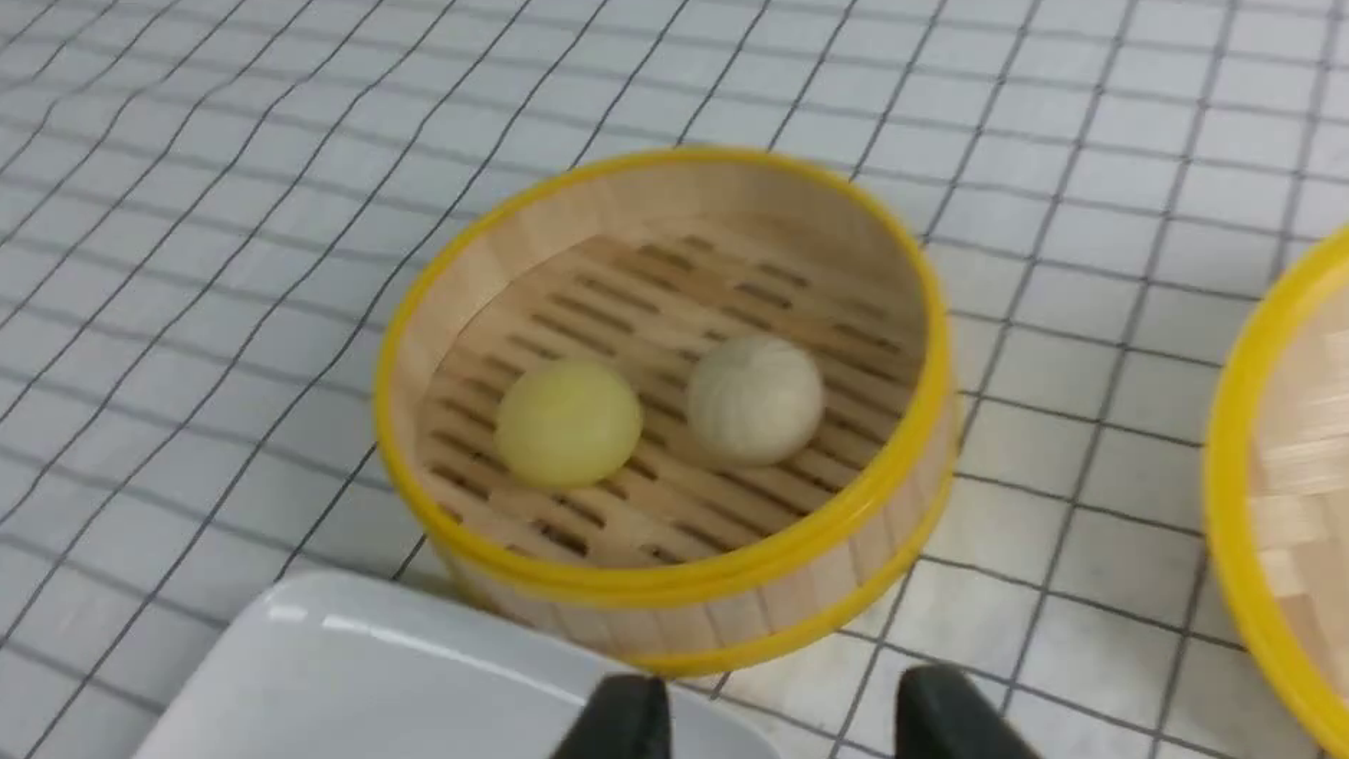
If the basket seen at column 695, row 567 and the yellow bun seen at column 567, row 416 were moved into a crowded drawer, which would need the larger clear patch, the basket seen at column 695, row 567 or the yellow bun?
The basket.
When resizing the outline of the basket seen at column 695, row 567 to match the yellow bun, would a scale factor below 1 be an error?
No.
